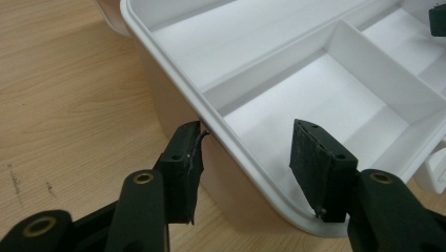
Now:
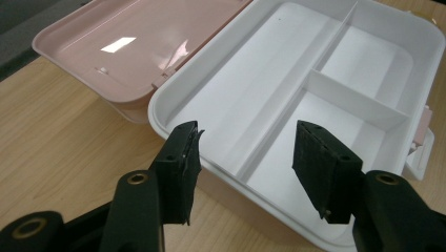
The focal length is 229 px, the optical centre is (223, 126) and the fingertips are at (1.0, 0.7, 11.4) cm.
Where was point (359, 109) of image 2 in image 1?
[386, 88]
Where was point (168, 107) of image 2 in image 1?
[154, 16]
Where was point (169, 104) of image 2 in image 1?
[156, 14]
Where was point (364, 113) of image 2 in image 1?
[390, 95]
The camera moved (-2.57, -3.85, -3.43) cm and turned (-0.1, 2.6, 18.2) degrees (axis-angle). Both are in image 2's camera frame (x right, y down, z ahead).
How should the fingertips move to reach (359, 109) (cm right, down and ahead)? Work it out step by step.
Same point in image 1: (386, 88)
Lens distortion: small
Without the rotation = (386, 88) rotated by (0.1, -2.6, -18.2) degrees = (352, 43)
Disparity in y = 43 - 109 = -66 px
Pixels from centre = 43 - 126 = -83 px
Depth = (focal length * move down - pixels from centre * move ahead) / disparity = (229 * (-3.85) - (-83) * (-3.43)) / (-66) = (-881.65 - 284.69) / (-66) = -1166.34 / (-66) = 17.7 cm
Right of the camera = (x - centre x) * depth / focal length = (359 - 223) * 17.7 / 229 = 10.5 cm
Down from the camera = (y - centre y) * depth / focal length = (109 - 126) * 17.7 / 229 = -1.3 cm
Offset = (right, down, depth) - fingertips = (10.5, -1.3, 17.7) - (1.0, 0.7, 11.4) = (9.5, -2.0, 6.3) cm
Between the fingers? no
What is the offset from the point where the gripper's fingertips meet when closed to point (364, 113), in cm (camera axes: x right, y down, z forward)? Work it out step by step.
Same point in image 1: (390, 95)
Lens distortion: small
Without the rotation = (390, 95) rotated by (0.1, -2.6, -18.2) degrees = (357, 48)
Disparity in y = 48 - 113 = -65 px
Pixels from centre = 48 - 126 = -78 px
Depth = (focal length * move down - pixels from centre * move ahead) / disparity = (229 * (-3.85) - (-78) * (-3.43)) / (-65) = (-881.65 - 267.54) / (-65) = -1149.19 / (-65) = 17.7 cm
Right of the camera = (x - centre x) * depth / focal length = (364 - 223) * 17.7 / 229 = 10.9 cm
Down from the camera = (y - centre y) * depth / focal length = (113 - 126) * 17.7 / 229 = -1.0 cm
Offset = (right, down, depth) - fingertips = (10.9, -1.0, 17.7) - (1.0, 0.7, 11.4) = (9.9, -1.7, 6.3) cm
Between the fingers? no
